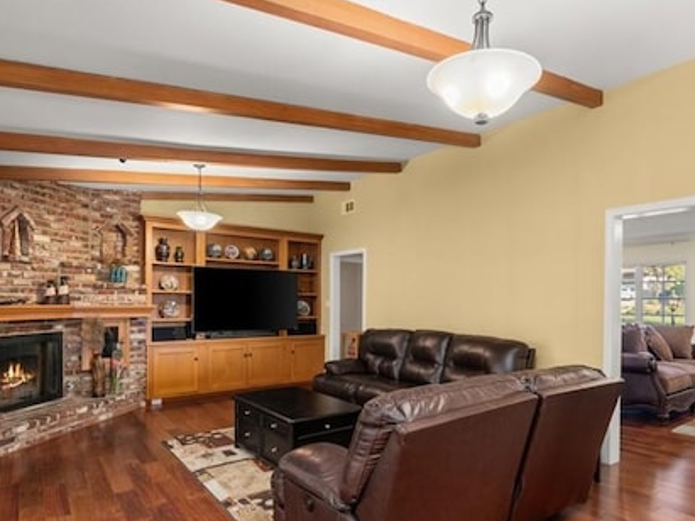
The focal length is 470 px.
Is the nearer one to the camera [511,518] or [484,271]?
[511,518]

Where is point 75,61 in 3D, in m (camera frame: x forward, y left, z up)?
(3.02, 1.63, 1.18)

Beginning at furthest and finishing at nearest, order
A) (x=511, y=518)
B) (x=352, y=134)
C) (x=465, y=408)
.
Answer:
(x=352, y=134)
(x=511, y=518)
(x=465, y=408)

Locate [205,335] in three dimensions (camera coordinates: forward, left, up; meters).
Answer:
(6.48, 1.92, -1.05)

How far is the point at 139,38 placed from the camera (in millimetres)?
2791

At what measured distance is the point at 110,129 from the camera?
162 inches

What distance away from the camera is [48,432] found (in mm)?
4655

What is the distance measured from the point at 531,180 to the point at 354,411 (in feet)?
8.70

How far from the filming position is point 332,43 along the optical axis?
2889 mm

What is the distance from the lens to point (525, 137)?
4.40 meters

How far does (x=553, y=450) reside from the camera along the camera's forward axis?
7.86ft

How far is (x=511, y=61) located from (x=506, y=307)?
3.03m

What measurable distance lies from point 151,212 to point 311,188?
2137 mm

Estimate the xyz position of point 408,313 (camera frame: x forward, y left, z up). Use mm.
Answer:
(5770, -778, -679)

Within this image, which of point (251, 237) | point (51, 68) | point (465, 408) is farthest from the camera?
point (251, 237)

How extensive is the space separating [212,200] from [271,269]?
50.5 inches

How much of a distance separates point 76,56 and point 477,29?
92.0 inches

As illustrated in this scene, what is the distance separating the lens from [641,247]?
7.89 meters

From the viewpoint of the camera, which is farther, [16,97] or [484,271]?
[484,271]

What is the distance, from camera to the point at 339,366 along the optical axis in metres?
5.37

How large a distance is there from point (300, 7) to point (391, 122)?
1895 millimetres

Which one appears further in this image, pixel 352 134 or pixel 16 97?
pixel 352 134

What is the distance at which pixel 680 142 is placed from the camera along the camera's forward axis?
329 centimetres
